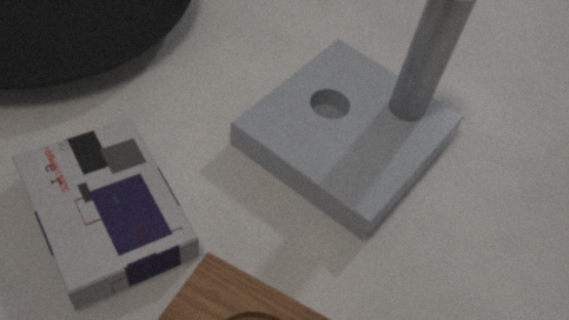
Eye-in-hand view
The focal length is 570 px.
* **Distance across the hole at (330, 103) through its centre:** 1.9 cm
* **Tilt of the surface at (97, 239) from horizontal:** 0°
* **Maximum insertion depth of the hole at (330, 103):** 1.1 cm
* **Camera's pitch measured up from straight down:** 39°
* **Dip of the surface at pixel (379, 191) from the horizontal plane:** 0°
